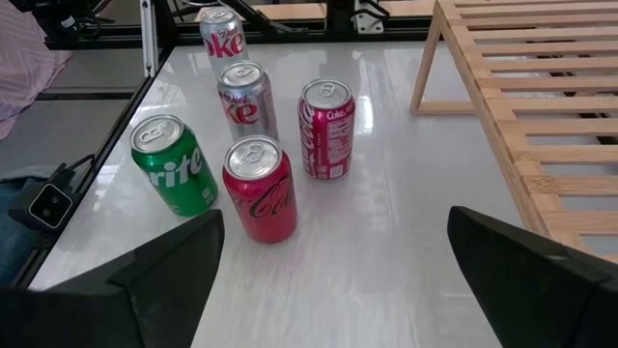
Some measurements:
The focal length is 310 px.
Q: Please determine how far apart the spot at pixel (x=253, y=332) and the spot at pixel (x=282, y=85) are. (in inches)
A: Approximately 16.2 in.
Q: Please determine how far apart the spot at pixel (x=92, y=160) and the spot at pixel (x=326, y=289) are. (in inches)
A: Approximately 15.8 in.
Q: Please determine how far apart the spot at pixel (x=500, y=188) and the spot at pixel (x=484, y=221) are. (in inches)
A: Approximately 14.6 in.
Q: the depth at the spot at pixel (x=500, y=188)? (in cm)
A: 40.2 cm, roughly.
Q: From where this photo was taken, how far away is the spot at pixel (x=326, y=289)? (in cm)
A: Looks like 33.3 cm.
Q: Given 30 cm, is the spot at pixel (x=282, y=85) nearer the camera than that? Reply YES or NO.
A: NO
